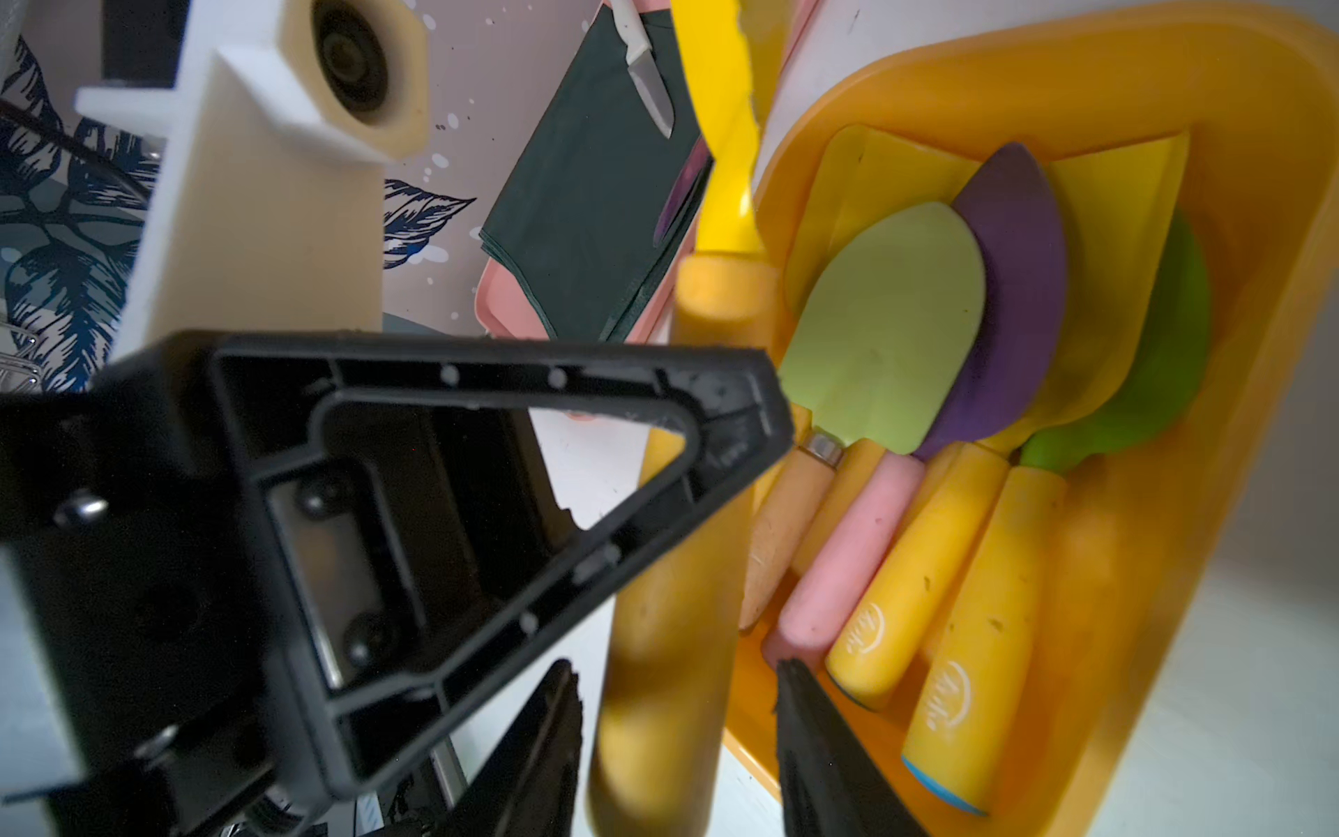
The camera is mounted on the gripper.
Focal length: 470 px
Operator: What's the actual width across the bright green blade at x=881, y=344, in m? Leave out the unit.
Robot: 0.068
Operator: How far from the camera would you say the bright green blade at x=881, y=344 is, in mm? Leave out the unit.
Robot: 198
